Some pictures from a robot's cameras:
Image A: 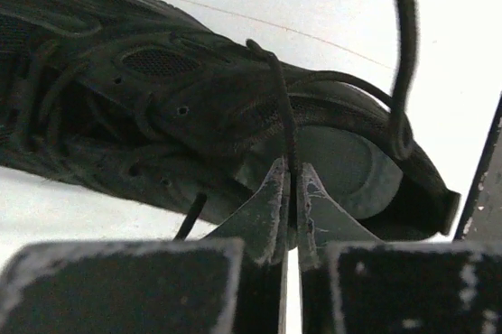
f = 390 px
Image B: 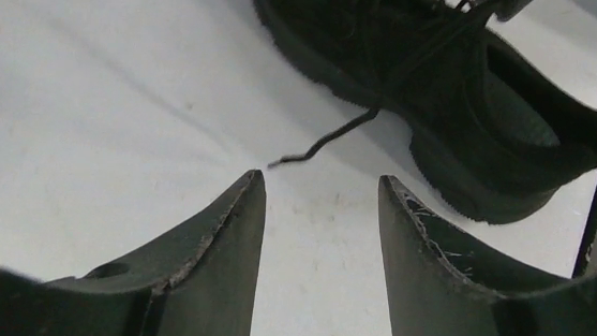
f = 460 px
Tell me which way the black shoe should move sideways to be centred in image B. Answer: left
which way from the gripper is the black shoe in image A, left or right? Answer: left
